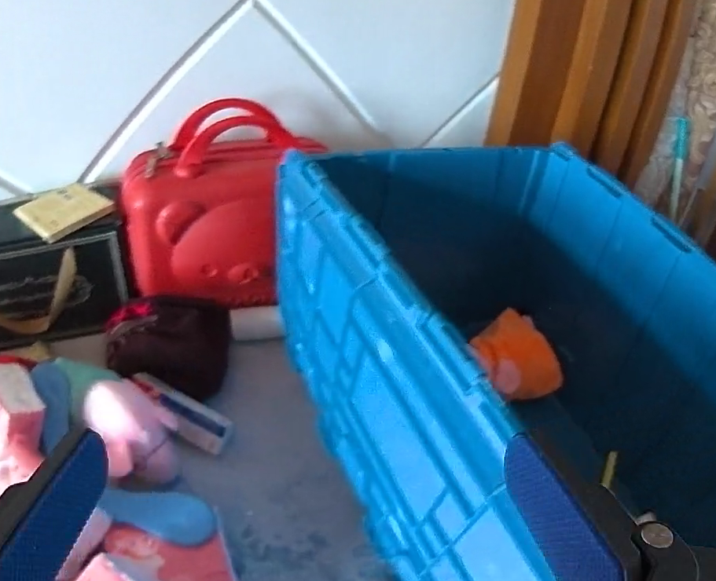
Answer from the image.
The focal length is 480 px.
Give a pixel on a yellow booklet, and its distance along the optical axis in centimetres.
(66, 210), 52.6 cm
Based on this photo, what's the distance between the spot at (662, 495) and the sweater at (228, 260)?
I don't see the sweater anywhere in the frame.
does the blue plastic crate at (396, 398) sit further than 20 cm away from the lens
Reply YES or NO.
YES.
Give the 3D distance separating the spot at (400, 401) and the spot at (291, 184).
23.7 cm
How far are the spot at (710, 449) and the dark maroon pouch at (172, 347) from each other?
It comes to 65.4 cm.
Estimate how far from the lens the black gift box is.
51.7 cm from the camera.
